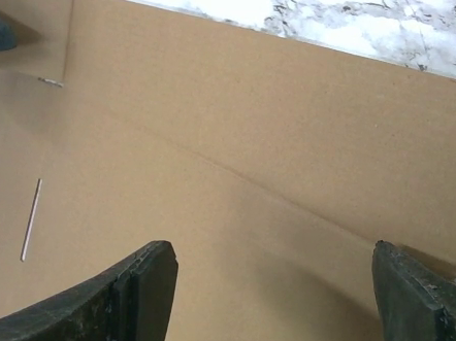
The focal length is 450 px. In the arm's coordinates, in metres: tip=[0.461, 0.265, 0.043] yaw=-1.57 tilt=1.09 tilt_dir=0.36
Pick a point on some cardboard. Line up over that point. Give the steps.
Cardboard: at (265, 149)
Spot straight below the gripper: (313, 250)
Offset right in the image: about -0.021 m
Offset up in the image: about 0.040 m
Image right, in the arm's axes = (cos(yaw), sin(yaw)) = (cos(-1.57), sin(-1.57)) = (0.001, -1.000)
Image up, in the arm's axes = (-sin(yaw), cos(yaw)) = (1.000, 0.001)
Move = offset right * image right + offset up * image up = -0.021 * (0.001, -1.000) + 0.040 * (1.000, 0.001) = (0.040, 0.021) m
New position = tip + move = (0.461, 0.265) + (0.040, 0.021) = (0.501, 0.286) m
Length of the move = sqrt(0.040^2 + 0.021^2) = 0.045 m
Lined up before the move (within 0.02 m)? 0.045 >= 0.02, so no
